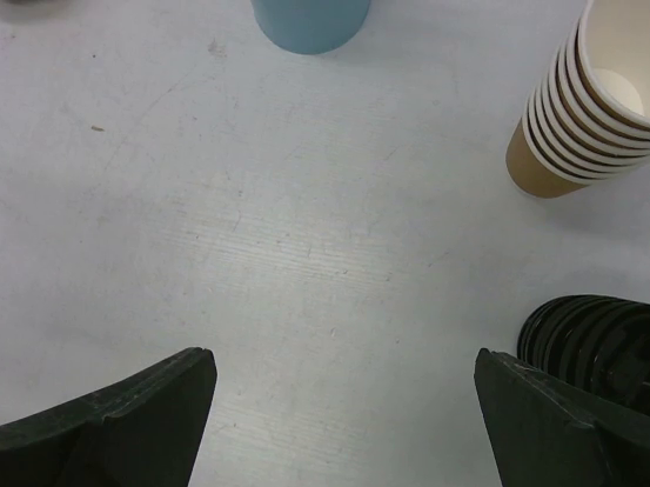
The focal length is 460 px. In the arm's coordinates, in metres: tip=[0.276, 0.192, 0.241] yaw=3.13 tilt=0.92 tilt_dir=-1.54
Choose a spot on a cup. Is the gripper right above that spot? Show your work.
Cup: at (302, 26)
Where the gripper would land: (355, 318)
Gap right in the image ≈ -0.044 m
Gap up in the image ≈ 0.236 m
Image right, in the arm's axes = (cos(yaw), sin(yaw)) = (cos(3.13), sin(3.13)) = (-1.000, 0.012)
Image up, in the arm's axes = (-sin(yaw), cos(yaw)) = (-0.012, -1.000)
Move = gap right · image right + gap up · image up = -0.044 · (-1.000, 0.012) + 0.236 · (-0.012, -1.000) = (0.041, -0.237) m
Target = tip + move = (0.276, 0.192) + (0.041, -0.237) = (0.317, -0.045) m
Distance to move = √(0.041² + (-0.237)²) = 0.241 m
Lined up (within 0.02 m)? 0.241 ≥ 0.02, so no
